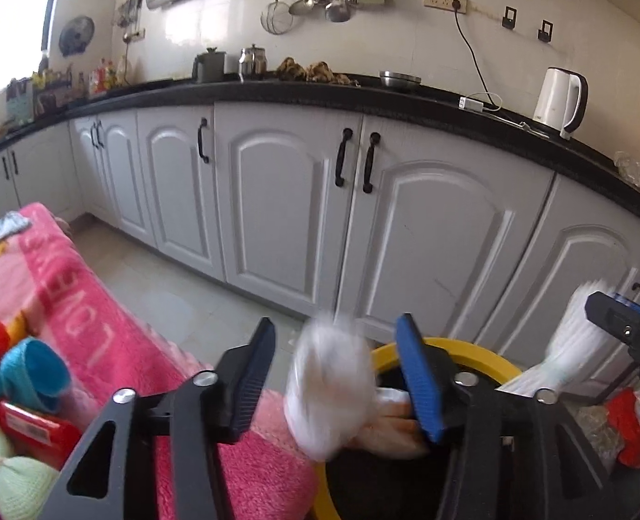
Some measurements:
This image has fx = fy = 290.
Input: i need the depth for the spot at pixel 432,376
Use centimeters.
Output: Around 7.8 cm.
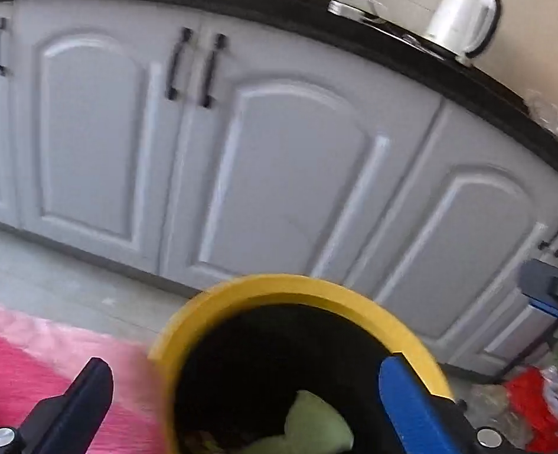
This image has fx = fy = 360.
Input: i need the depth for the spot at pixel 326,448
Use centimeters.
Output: Around 35.9 cm.
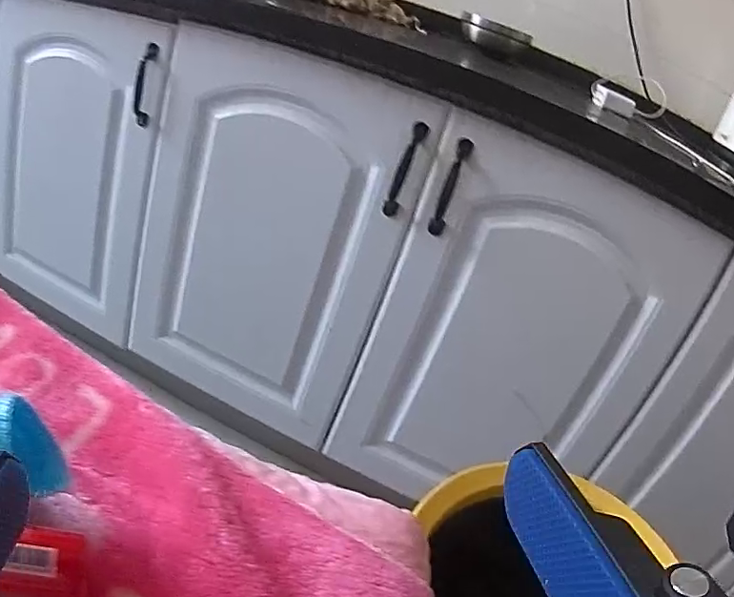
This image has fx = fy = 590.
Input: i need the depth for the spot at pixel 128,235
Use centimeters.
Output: Around 90.2 cm.
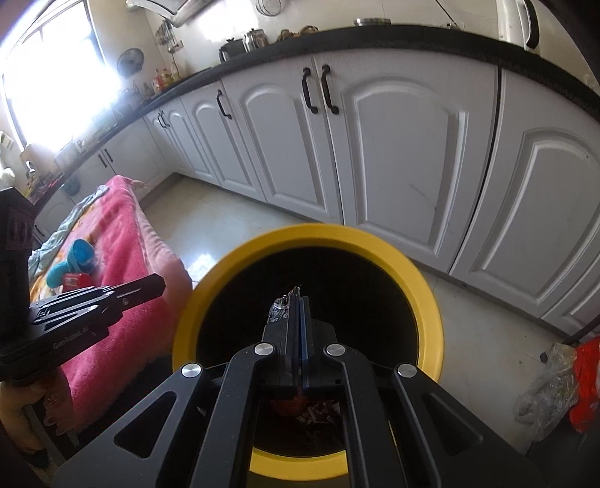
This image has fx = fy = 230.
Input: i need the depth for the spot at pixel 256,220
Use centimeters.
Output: Around 113.3 cm.
